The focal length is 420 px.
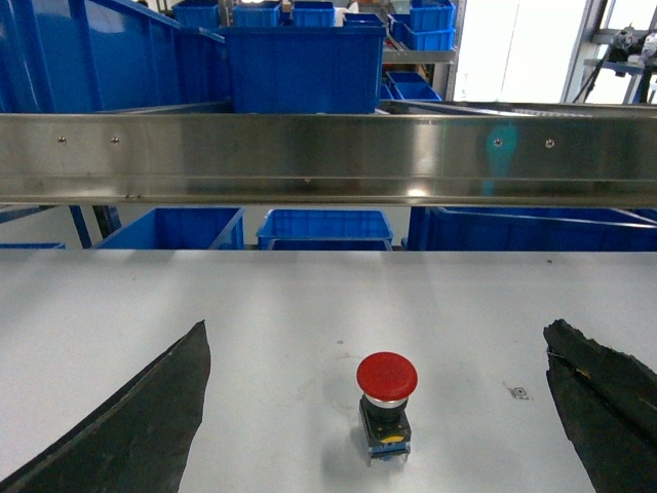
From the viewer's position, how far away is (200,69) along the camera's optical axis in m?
0.872

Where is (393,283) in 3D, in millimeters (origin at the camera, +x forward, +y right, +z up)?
(473, 65, -31)

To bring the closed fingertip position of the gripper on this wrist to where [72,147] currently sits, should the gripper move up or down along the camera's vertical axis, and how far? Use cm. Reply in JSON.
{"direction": "up", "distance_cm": 13.9}

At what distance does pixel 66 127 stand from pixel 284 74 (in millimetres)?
533

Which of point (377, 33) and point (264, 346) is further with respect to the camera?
point (377, 33)

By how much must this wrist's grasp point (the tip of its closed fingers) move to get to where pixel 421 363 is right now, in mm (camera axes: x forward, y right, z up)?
(267, 67, -71)

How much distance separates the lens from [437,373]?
14.07 inches

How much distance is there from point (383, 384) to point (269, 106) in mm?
776

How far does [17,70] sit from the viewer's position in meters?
0.431

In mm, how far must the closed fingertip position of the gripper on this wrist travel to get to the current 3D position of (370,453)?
204

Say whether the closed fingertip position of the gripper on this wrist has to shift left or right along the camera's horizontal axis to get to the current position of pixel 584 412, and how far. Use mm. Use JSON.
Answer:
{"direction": "right", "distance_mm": 43}

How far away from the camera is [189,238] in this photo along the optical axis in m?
1.446

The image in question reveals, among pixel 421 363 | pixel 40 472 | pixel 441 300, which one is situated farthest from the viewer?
pixel 441 300

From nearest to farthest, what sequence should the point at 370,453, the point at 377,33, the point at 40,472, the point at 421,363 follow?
the point at 40,472
the point at 370,453
the point at 421,363
the point at 377,33

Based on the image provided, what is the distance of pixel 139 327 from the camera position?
0.408 meters

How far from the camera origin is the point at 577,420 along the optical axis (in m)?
0.088

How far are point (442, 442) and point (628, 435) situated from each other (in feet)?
0.811

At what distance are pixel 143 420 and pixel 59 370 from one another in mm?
359

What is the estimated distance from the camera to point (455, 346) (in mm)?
387

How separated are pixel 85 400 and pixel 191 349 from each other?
0.308 metres

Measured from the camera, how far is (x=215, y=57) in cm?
90.1

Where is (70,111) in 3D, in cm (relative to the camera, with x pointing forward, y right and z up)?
(49.5, -31.7, 17.5)

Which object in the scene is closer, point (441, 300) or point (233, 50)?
point (441, 300)

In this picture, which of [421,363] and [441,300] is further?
[441,300]

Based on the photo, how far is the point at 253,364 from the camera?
36.4 cm

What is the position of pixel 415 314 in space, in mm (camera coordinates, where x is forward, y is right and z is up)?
(427, 81, -59)

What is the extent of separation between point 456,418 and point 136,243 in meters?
1.201
